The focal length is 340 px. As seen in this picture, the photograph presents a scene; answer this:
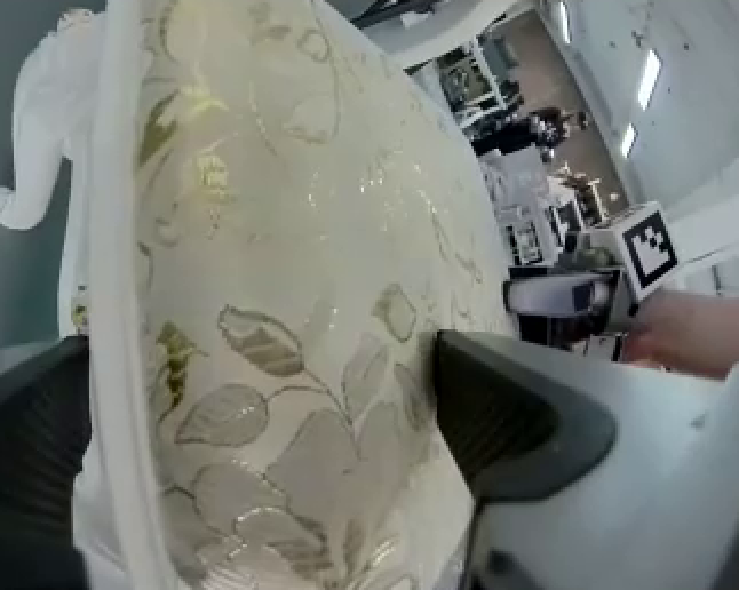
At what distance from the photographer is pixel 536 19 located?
4.08 m

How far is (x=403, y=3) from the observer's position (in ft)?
2.41

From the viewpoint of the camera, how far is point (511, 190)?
273.0 cm

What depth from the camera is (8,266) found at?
268mm

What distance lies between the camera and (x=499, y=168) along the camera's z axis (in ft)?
9.12

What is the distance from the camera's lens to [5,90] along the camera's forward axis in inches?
8.95

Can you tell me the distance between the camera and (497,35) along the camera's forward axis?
13.997 ft
